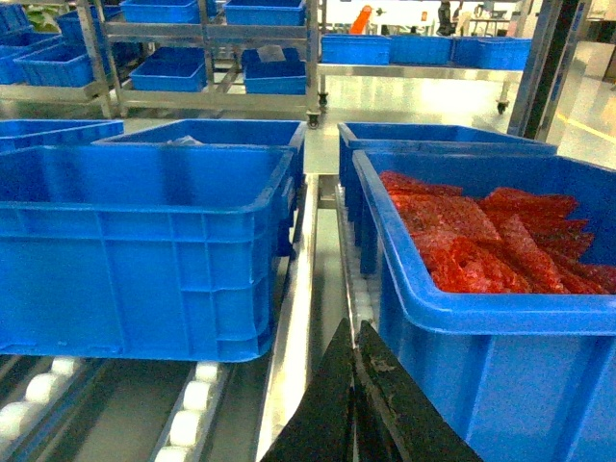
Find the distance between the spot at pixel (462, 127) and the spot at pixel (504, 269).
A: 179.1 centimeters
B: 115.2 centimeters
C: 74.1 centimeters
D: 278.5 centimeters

C

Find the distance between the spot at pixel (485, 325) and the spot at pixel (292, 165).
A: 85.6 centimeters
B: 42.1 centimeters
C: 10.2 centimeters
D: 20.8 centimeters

B

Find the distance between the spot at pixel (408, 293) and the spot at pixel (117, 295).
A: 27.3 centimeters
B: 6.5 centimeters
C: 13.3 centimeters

A

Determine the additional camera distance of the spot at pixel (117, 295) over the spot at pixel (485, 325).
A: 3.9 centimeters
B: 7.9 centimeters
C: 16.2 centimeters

C

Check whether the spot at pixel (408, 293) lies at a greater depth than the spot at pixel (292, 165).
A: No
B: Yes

A

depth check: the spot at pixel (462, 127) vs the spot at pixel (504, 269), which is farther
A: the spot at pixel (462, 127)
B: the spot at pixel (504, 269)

A

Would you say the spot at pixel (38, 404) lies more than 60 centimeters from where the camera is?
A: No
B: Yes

A

